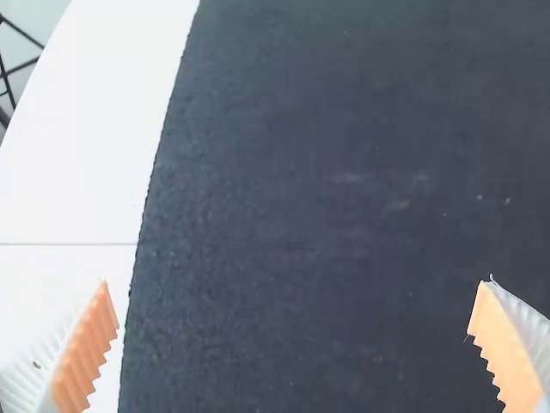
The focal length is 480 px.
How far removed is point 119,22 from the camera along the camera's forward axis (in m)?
0.577

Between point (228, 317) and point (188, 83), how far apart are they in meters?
0.257

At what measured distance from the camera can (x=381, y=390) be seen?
1.019 ft

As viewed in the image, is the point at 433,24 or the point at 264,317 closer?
the point at 264,317

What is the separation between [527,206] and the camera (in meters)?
0.359

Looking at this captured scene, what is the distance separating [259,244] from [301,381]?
114mm

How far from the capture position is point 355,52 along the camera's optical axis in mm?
465

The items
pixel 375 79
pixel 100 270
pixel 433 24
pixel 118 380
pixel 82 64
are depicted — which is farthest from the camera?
pixel 82 64

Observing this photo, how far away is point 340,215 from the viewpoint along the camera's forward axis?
1.240ft

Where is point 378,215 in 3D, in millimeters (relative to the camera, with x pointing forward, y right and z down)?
(374, 65, 0)

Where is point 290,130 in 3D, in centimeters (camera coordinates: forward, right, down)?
(42.5, -0.5, -7.6)

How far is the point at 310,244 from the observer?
37.0 centimetres

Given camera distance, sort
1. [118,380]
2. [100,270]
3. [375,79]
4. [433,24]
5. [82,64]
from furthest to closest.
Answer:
1. [82,64]
2. [433,24]
3. [375,79]
4. [100,270]
5. [118,380]

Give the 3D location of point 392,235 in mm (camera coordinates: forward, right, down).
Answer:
(365, 75, 16)

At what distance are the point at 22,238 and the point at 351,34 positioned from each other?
1.376ft

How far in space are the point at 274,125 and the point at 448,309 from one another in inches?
8.85

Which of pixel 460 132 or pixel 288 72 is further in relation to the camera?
pixel 288 72

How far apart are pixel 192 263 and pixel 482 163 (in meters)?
0.260

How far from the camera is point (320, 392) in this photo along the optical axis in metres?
0.315

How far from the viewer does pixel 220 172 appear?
412mm

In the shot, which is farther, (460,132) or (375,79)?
(375,79)

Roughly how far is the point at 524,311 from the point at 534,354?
0.017 metres

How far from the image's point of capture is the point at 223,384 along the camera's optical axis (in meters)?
0.326
